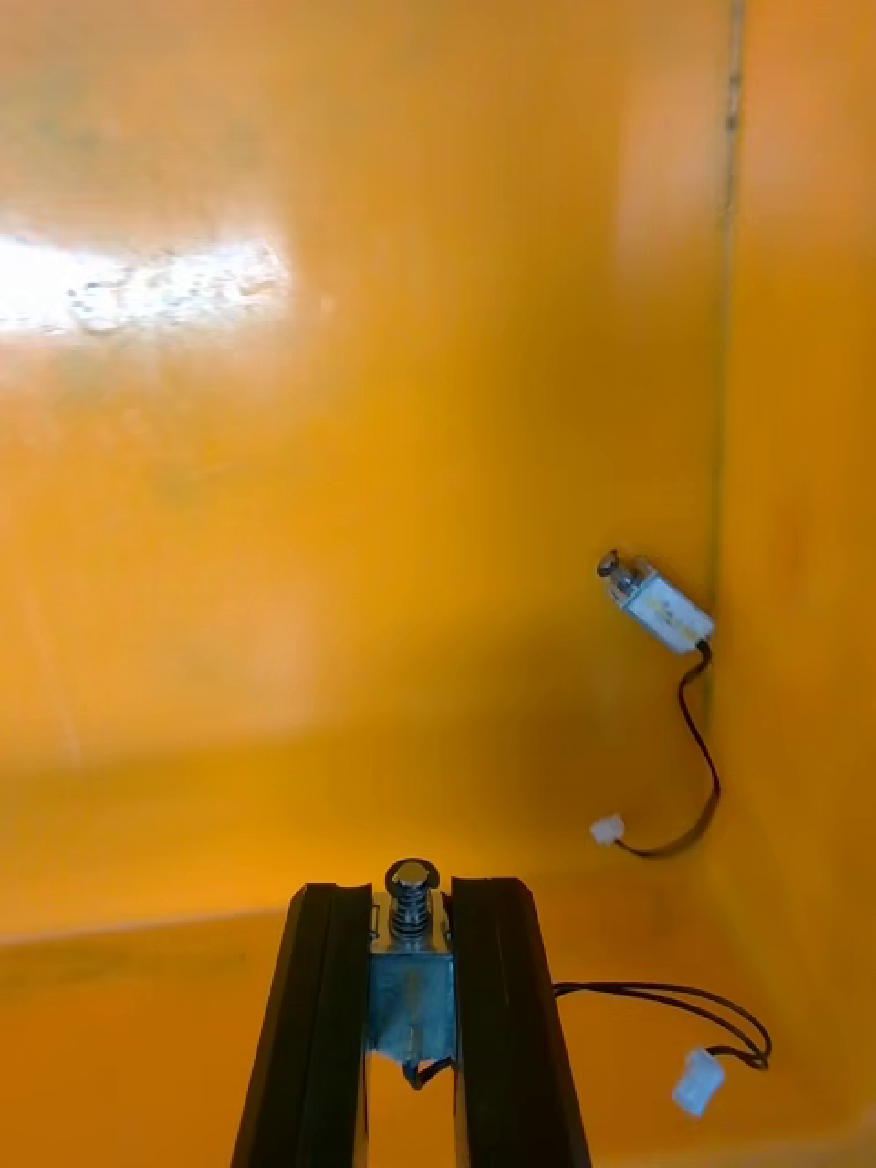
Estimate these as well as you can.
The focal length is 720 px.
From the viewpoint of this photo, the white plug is 6 inches away.
